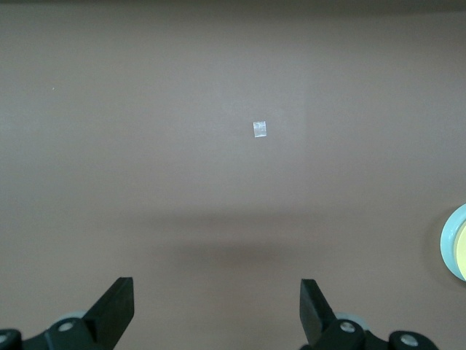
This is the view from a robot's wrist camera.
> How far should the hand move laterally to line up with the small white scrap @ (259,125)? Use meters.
Right 0.058 m
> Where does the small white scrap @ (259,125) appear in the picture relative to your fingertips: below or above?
Above
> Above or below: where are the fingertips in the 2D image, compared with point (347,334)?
Above
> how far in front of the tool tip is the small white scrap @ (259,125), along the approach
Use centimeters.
Roughly 40.9 cm
